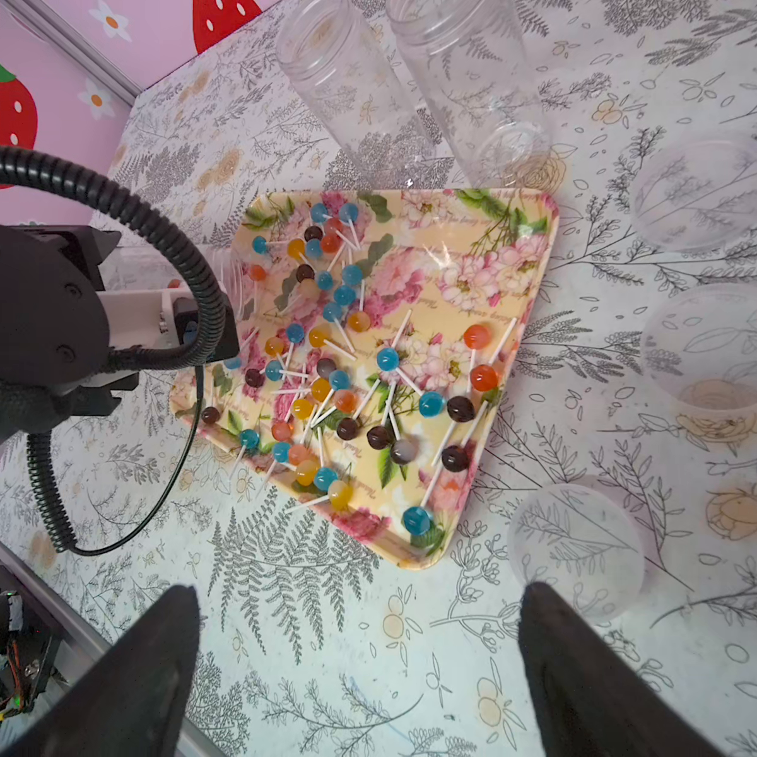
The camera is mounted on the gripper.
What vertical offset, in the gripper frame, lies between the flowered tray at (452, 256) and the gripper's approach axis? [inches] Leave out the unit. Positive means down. -1.0
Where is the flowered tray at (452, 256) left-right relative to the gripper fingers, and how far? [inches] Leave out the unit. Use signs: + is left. -2.5
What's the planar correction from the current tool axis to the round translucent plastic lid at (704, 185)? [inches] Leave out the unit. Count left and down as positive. (-6.9, -2.8)
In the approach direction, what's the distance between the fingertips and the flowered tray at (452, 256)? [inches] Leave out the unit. 8.7
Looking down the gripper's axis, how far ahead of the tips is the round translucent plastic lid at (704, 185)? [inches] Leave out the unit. 6.6
